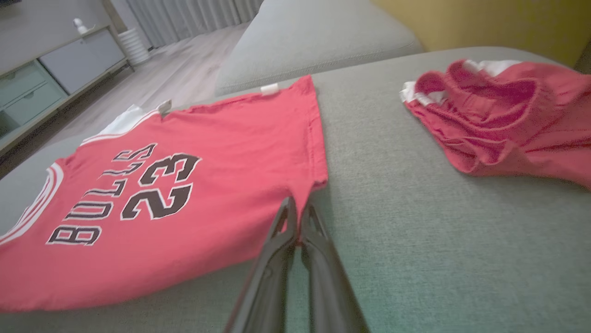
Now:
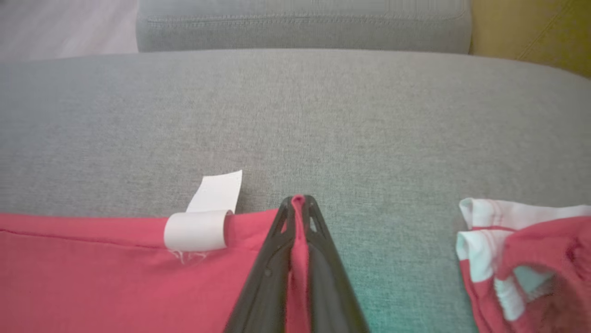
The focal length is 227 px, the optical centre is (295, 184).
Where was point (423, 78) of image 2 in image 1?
[382, 63]
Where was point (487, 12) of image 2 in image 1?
[429, 38]
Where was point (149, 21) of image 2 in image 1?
[224, 87]
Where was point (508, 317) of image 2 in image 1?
[424, 105]
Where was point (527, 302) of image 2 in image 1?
[435, 100]
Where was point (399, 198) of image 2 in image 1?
[372, 95]
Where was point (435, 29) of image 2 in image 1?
[396, 54]
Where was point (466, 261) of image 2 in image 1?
[405, 99]
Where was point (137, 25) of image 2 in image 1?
[217, 91]
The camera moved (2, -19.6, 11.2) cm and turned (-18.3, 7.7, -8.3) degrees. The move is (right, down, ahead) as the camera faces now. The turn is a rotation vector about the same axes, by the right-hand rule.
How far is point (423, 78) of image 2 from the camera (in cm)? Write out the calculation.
In image 1: (382, 63)
Lens distortion: small
Without the rotation = (382, 63) rotated by (18.3, -7.7, 8.3) degrees = (391, -26)
Disparity in y = -26 - 78 = -104 px
Pixels from centre = -26 - 184 = -210 px
Depth = (focal length * move down - pixels from centre * move ahead) / disparity = (227 * (-19.6) - (-210) * 11.2) / (-104) = (-4449.2 - (-2352)) / (-104) = -2097.2 / (-104) = 20.2 cm
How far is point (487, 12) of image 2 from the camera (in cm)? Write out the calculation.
In image 1: (429, 38)
Lens distortion: too large to triangulate
Estimated depth ~ 32.7 cm
